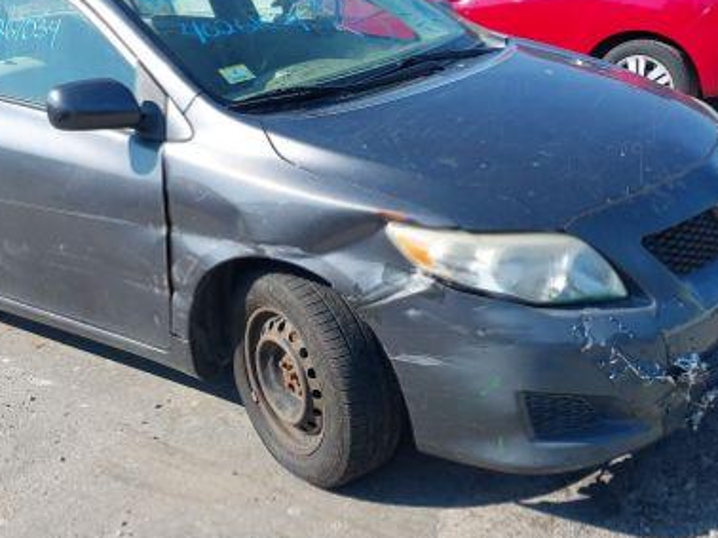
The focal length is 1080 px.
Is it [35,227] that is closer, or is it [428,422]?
[428,422]

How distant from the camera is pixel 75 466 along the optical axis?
3747 millimetres

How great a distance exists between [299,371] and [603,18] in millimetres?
4569

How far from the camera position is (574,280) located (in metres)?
2.95

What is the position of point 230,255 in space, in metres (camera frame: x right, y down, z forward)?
(-0.40, -0.04, 3.35)

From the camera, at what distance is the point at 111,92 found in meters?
3.46

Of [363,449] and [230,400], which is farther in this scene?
[230,400]

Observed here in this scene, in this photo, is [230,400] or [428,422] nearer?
[428,422]

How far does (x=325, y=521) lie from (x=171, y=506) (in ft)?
1.68

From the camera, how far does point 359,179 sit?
10.2ft

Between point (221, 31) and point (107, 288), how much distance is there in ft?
3.27

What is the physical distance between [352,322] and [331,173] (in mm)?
436

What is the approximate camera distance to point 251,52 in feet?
12.4

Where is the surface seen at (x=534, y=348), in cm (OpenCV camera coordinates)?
(46, 21, 291)

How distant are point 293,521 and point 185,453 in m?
0.61

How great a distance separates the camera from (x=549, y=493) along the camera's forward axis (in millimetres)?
3380

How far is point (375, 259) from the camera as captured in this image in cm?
306

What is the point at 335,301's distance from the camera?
125 inches

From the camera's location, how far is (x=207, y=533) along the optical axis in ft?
10.9

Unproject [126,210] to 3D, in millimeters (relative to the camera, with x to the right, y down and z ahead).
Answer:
(-785, -198, 3615)

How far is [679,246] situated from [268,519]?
147 centimetres
